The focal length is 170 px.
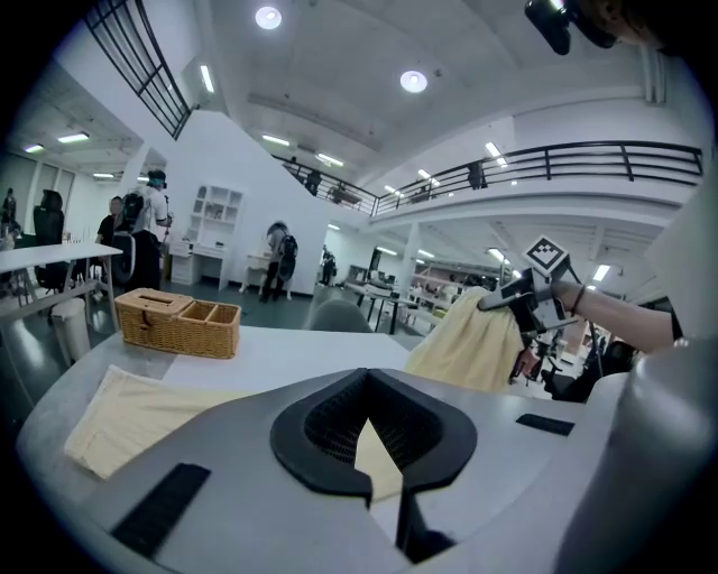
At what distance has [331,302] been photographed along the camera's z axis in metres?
0.928

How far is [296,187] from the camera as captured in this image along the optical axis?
3324 millimetres

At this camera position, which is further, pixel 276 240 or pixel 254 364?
pixel 276 240

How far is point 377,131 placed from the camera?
5.022 metres

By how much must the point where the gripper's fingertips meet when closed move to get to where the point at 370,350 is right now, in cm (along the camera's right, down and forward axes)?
(1.5, 17.6, 46.9)

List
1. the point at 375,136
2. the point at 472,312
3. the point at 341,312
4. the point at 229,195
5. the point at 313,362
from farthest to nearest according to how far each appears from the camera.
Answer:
the point at 375,136
the point at 229,195
the point at 341,312
the point at 313,362
the point at 472,312

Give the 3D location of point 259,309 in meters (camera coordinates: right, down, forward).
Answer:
(-1.640, 0.382, 2.406)

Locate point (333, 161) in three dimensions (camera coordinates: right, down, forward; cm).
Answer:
(-148.5, -603.1, 712.0)

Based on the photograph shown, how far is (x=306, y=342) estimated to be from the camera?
51.5 cm

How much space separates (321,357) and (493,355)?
0.419 meters

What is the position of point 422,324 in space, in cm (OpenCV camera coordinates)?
(162.8, 109.3, 456.3)

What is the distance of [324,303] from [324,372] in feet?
1.775

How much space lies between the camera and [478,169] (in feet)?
8.635

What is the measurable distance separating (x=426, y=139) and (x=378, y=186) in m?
4.041

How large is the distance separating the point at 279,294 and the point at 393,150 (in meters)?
6.347

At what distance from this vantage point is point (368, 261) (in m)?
7.405

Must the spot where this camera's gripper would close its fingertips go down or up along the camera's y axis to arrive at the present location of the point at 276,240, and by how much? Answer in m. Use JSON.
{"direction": "up", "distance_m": 0.974}

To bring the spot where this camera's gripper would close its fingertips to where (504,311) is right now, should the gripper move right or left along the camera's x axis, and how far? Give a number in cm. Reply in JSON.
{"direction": "right", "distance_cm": 26.0}

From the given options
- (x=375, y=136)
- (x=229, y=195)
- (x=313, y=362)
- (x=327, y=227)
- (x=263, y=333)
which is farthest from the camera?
(x=375, y=136)

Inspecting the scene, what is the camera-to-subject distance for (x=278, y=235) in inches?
124.68

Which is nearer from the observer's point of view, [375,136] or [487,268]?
[487,268]

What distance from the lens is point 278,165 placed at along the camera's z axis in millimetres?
2994

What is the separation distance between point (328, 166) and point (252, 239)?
654.0 centimetres

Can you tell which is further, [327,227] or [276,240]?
[327,227]

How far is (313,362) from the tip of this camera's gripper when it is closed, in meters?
0.377

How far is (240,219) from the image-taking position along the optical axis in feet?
9.314

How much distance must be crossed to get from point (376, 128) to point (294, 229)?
510.1 cm
